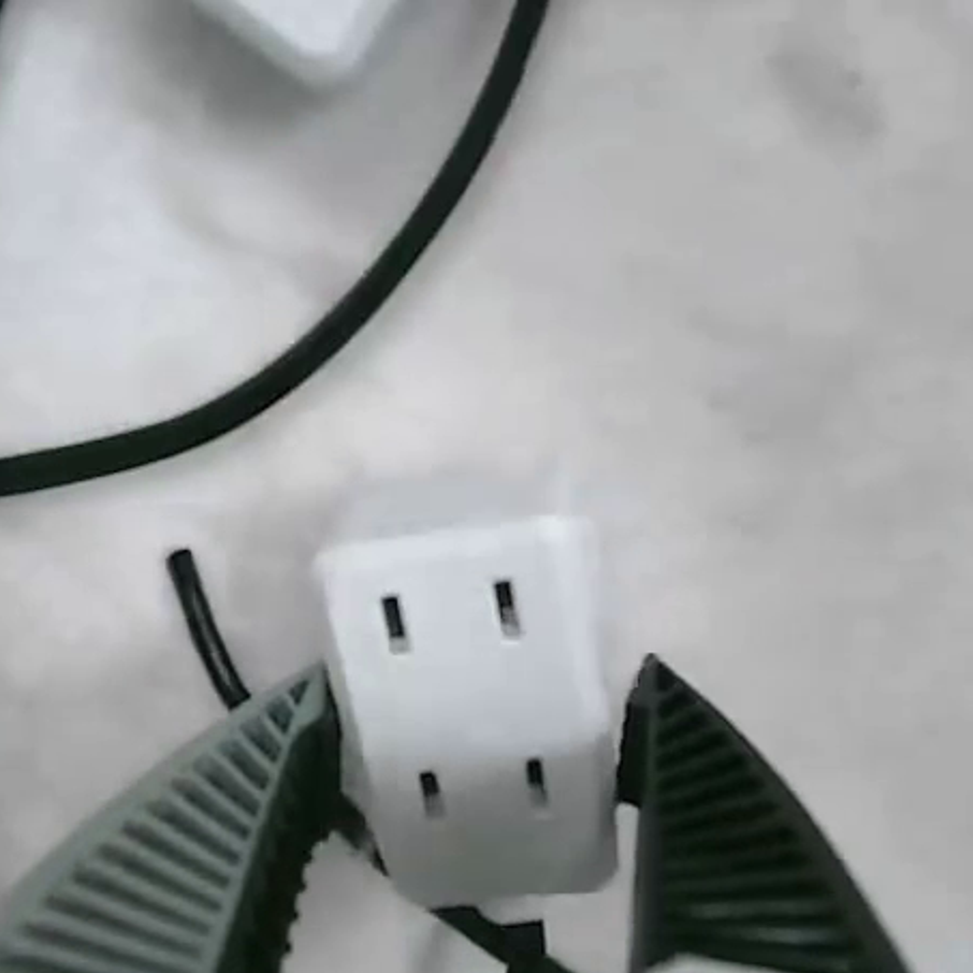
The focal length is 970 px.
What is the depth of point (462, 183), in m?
0.109
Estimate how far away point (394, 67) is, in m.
0.108
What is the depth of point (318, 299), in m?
0.116
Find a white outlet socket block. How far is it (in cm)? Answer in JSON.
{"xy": [456, 581], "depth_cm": 10.0}
